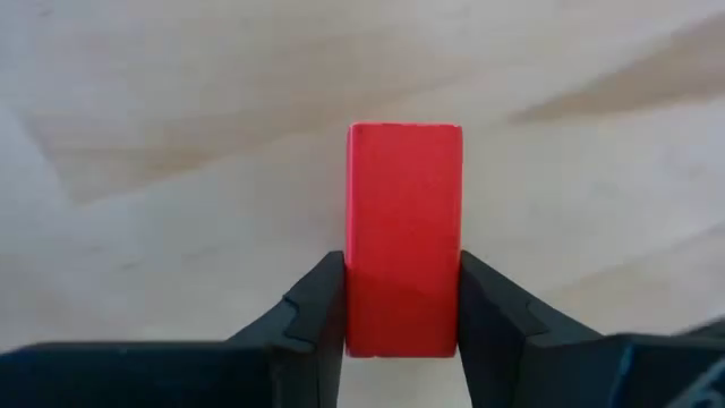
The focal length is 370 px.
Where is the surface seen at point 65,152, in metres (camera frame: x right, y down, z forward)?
(-0.083, -0.015, 0.100)

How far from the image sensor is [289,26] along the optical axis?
0.320 feet

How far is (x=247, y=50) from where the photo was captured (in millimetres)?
98

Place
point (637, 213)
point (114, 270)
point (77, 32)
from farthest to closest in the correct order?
point (637, 213) > point (114, 270) > point (77, 32)

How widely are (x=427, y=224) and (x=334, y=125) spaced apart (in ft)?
0.14

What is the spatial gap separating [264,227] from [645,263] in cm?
15.0

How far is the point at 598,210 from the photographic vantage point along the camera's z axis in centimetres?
13.4

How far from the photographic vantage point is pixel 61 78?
0.09m

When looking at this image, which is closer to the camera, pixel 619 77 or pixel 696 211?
pixel 619 77

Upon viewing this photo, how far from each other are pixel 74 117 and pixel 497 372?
0.12m

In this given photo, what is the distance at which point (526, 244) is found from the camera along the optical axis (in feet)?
0.44

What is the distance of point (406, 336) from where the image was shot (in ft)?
0.31

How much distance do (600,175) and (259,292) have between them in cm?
12.6

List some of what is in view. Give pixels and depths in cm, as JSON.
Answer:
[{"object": "red block", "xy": [403, 215], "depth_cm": 9.3}]

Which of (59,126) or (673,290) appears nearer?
(59,126)

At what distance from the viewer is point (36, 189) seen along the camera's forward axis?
103 mm

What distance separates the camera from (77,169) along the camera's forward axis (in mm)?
102

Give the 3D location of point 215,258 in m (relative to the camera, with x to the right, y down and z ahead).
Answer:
(-0.048, 0.017, 0.118)
